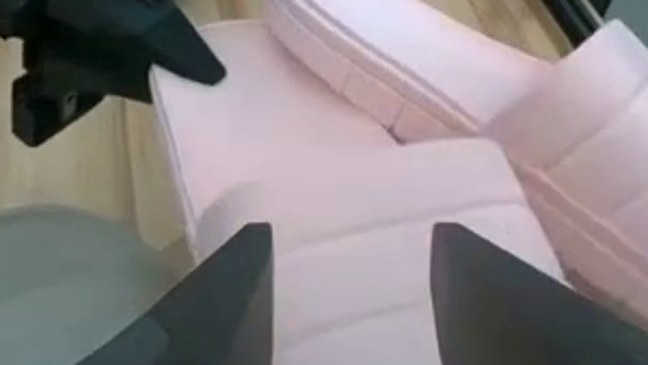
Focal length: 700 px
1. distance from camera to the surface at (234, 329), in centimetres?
7.1 centimetres
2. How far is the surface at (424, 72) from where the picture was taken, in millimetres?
268 millimetres
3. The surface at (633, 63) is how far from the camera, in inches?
9.8 inches
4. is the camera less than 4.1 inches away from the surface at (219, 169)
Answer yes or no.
no
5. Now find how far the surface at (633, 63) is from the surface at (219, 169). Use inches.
6.0 inches
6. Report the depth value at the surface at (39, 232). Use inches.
12.0 inches
